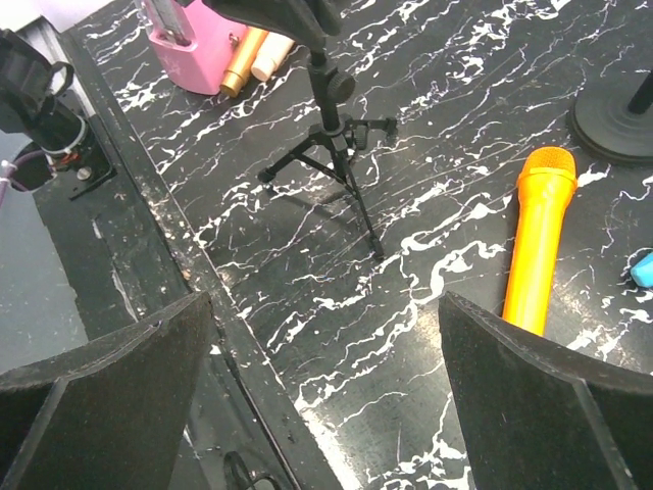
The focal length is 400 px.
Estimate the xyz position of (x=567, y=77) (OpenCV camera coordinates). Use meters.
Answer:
(0.266, -0.190, 0.437)

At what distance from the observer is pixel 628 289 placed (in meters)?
0.342

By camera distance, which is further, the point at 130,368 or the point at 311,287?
the point at 311,287

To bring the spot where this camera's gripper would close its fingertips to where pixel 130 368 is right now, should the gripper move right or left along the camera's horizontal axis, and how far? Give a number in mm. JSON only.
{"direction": "left", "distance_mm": 42}

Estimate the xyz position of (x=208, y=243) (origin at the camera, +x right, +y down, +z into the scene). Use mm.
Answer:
(-132, -6, 446)

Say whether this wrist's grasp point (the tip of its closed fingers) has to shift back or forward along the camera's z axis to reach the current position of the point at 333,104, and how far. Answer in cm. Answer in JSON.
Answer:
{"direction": "forward", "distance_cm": 15.8}

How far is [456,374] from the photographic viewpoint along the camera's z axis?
128mm

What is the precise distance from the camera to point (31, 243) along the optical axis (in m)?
0.498

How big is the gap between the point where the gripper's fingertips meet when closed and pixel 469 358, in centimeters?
5.6

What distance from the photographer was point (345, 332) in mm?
377

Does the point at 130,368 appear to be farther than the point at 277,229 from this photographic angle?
No

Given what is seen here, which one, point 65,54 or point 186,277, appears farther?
point 65,54

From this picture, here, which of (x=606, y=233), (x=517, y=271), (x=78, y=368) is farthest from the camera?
(x=606, y=233)

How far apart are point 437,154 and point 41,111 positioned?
0.473 m

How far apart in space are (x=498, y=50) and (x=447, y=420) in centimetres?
41.6

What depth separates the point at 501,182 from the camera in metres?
0.404

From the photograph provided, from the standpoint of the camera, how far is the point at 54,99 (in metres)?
0.494

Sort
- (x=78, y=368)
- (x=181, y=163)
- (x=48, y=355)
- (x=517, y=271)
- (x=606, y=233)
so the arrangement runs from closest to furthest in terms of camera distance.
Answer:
(x=78, y=368), (x=517, y=271), (x=606, y=233), (x=48, y=355), (x=181, y=163)

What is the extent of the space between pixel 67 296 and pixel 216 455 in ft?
0.844

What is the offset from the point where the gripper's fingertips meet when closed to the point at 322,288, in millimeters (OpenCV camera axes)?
(-3, 19, 249)

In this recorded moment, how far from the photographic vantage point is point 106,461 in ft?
0.262

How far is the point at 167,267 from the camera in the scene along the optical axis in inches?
17.65

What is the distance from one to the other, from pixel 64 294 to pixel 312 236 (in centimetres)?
29.7

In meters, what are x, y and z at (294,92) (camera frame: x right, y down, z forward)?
(-0.042, -0.199, 0.508)

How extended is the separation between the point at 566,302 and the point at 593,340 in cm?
3.6

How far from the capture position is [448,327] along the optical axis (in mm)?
137

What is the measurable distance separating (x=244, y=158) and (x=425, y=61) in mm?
251
